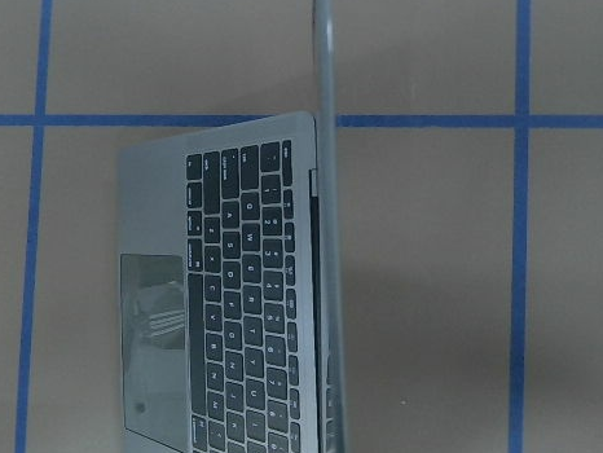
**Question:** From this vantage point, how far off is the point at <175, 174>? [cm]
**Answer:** 47.1

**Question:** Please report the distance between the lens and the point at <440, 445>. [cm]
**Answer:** 45.2

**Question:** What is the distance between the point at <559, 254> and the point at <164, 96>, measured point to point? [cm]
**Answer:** 33.5

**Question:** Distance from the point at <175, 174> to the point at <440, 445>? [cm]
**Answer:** 28.7

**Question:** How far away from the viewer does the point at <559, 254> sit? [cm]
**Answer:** 44.4

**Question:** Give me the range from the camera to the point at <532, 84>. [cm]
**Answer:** 45.0

